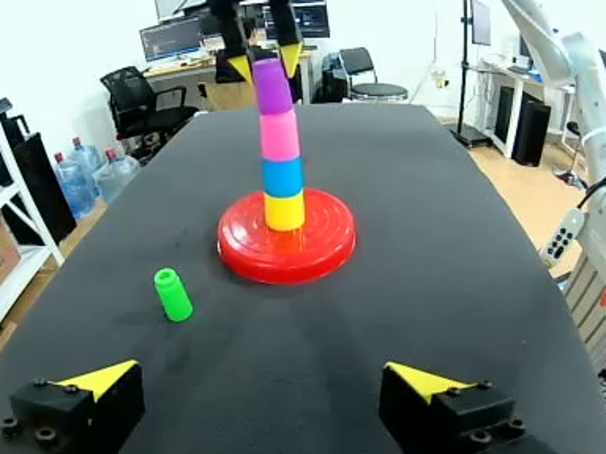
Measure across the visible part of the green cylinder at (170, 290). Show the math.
True span: about 5.8 cm
Edge pixels: (162, 270), (184, 321)
Apparent span = sqrt((184 - 162)^2 + (321 - 270)^2) = 56 px
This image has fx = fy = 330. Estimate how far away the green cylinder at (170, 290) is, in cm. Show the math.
Distance = focal length * true span / apparent span = 330 * 5.8 / 56 = 34.2 cm
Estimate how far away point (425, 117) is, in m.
0.749
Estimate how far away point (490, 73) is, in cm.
211.2
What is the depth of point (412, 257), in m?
0.365
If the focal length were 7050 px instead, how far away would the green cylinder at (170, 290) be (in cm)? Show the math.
Distance = focal length * true span / apparent span = 7050 * 5.8 / 56 = 730.2 cm
